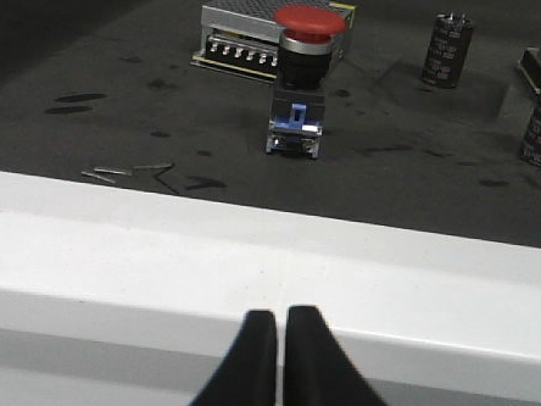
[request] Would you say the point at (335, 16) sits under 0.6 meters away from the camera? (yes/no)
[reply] yes
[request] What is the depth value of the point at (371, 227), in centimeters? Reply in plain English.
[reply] Seen from the camera, the point at (371, 227) lies at a depth of 22.4 centimeters.
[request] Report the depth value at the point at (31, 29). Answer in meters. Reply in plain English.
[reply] Measured from the camera, the point at (31, 29) is 0.477 meters away.
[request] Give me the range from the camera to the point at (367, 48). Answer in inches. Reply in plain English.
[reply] From the viewpoint of this photo, the point at (367, 48) is 21.8 inches away.
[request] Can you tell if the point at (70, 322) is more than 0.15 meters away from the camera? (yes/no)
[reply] yes
